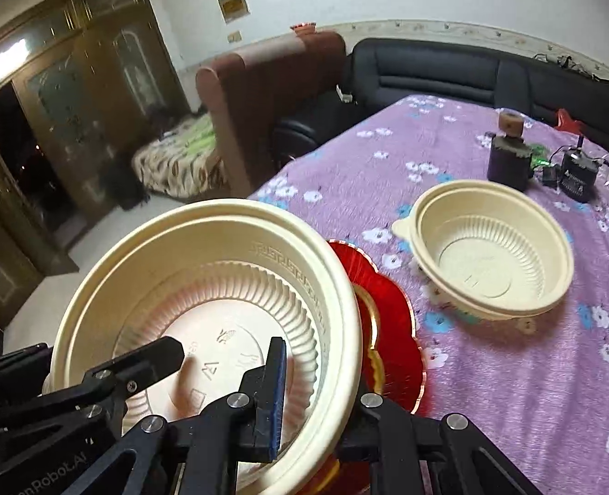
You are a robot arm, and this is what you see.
Prompt: Who is nearer to the camera, pixel 146,146 or pixel 435,415? Answer in JSON.
Response: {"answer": "pixel 435,415"}

Prompt: I'm trying to figure out if pixel 455,65 or the cream bowl at 211,322 is closer to the camera. Which? Answer in JSON.
Response: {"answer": "cream bowl at 211,322"}

Prompt: Let me check the distance from the cream bowl at 211,322 to pixel 118,123. Give it in mm. Answer in JSON.
Response: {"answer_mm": 3096}

Prompt: Camera distance of pixel 80,213? Give it in mm. Answer in JSON.
Response: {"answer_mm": 2239}

Prompt: Where along the depth axis is pixel 118,123, counting from the camera? Give it in mm. Answer in JSON.
Response: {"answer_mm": 2231}

Prompt: Tell me the distance from the viewpoint to pixel 271,272. Give it in mm. Answer in JSON.
Response: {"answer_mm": 139}

